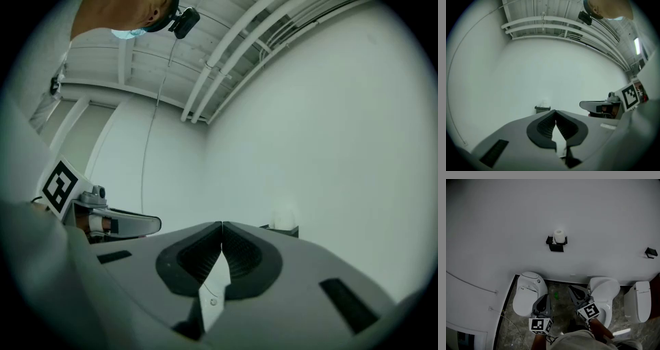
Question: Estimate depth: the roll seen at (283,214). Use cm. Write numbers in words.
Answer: Forty-eight centimetres

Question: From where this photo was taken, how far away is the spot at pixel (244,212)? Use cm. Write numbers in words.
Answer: Seventy-one centimetres

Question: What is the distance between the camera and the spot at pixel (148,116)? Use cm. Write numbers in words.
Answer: One hundred twenty-five centimetres

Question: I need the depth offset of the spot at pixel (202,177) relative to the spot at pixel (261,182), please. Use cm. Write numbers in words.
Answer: Seventy-eight centimetres

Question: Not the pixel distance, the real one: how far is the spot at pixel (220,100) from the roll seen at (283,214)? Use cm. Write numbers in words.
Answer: One hundred eighty-nine centimetres

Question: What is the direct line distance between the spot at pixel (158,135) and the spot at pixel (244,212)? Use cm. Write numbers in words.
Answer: One hundred forty-two centimetres

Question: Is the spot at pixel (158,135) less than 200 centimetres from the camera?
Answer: Yes

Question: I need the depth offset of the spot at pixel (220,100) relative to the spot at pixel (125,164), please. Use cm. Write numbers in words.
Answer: Sixty-seven centimetres

